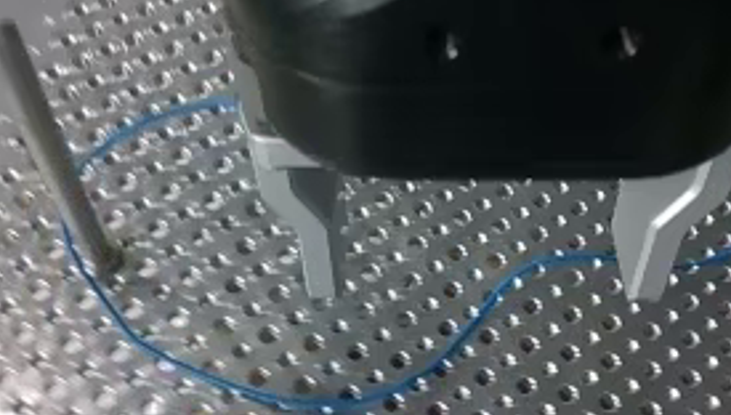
Q: Give me the range from the camera to the upright post seen at (51, 150). Answer in cm. Number only.
A: 28.5
Q: distance camera point (11, 288)
Answer in cm. Number only.
A: 36.3
Q: I'm wondering how far point (182, 14) is from the upright post seen at (51, 150). Answer in cm. Number only.
A: 17.5
Q: Depth reading at point (83, 94)? Answer in cm. Number only.
A: 41.0
